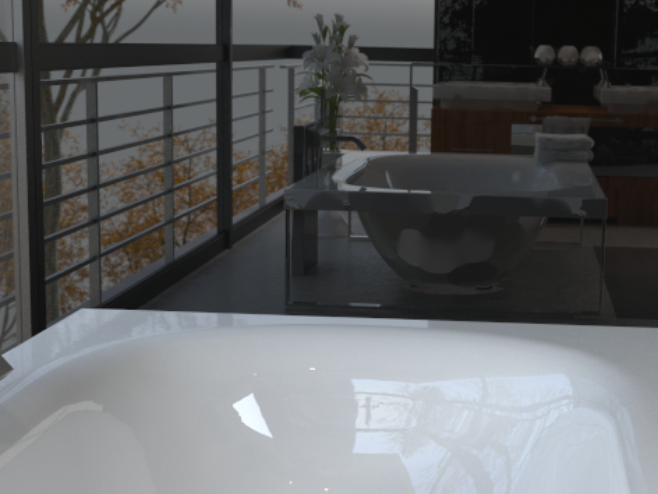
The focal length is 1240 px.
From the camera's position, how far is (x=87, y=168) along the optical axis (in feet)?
13.2

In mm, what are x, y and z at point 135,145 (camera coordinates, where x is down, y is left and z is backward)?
(-319, 603, -3989)

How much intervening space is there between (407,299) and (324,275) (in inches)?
10.9

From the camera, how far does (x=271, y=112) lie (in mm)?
3903

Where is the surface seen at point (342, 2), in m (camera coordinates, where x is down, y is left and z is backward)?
(-0.75, -0.04, -3.81)

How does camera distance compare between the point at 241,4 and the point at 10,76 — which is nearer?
the point at 241,4

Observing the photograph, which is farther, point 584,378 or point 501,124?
point 501,124

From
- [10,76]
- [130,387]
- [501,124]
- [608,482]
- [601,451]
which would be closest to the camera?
[608,482]

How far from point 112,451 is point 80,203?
5.97ft

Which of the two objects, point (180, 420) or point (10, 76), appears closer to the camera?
point (180, 420)

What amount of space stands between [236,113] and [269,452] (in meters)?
1.60

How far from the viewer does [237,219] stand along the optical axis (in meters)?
3.97

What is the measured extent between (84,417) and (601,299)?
2.01 m

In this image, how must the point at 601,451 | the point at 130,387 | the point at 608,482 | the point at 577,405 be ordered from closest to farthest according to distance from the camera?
the point at 608,482
the point at 601,451
the point at 577,405
the point at 130,387

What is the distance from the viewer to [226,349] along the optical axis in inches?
102

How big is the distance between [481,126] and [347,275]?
25.1 inches

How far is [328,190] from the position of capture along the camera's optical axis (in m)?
3.91

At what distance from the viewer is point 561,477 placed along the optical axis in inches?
88.8

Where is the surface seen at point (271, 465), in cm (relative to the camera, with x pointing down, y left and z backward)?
(44, 12, -256)

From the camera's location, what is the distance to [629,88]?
3.71m

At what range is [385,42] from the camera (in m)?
3.81

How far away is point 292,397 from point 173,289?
1.53 m

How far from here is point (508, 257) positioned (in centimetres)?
386
